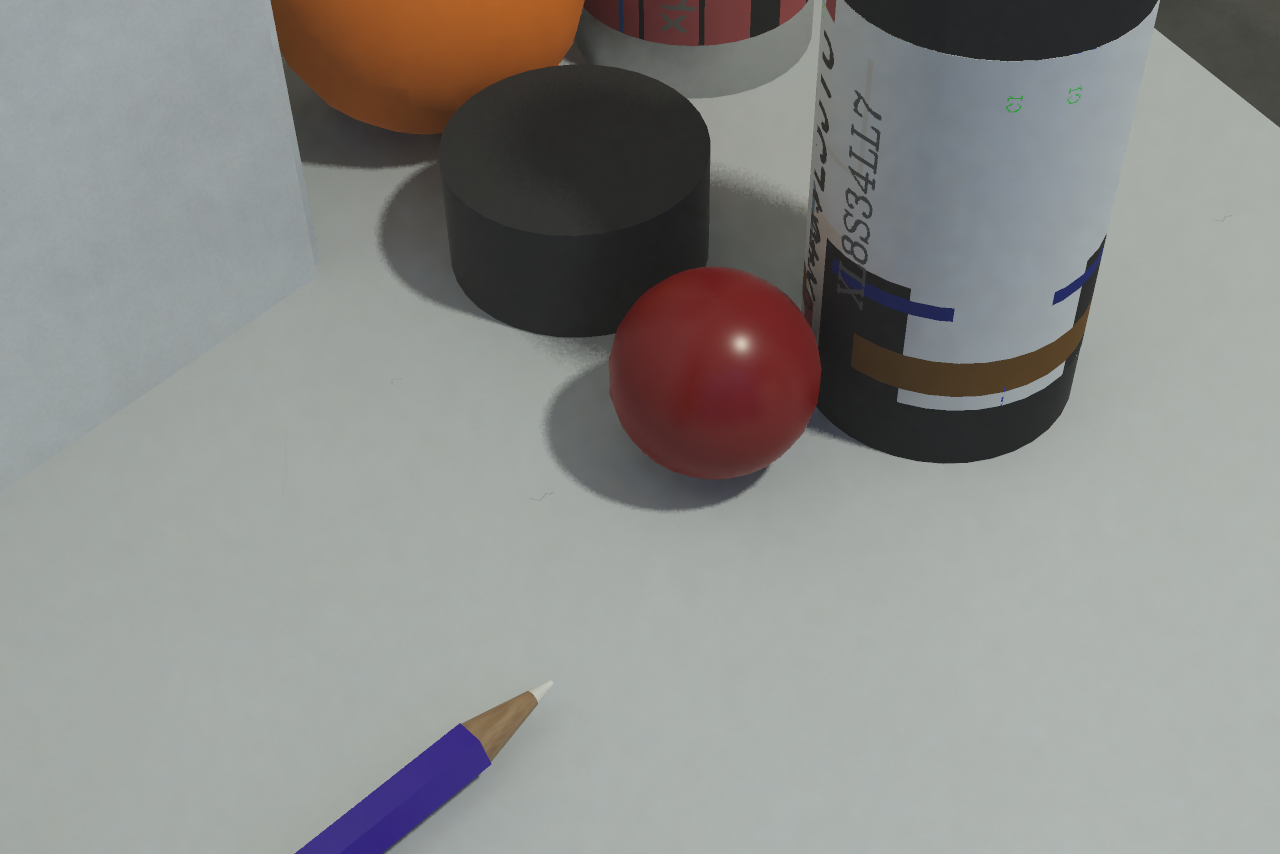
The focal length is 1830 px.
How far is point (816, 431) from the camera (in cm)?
36.0
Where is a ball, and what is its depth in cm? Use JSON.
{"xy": [714, 373], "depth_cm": 32.4}
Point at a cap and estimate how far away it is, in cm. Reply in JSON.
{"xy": [574, 195], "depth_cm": 36.6}
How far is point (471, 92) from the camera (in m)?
0.40
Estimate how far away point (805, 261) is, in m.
0.35
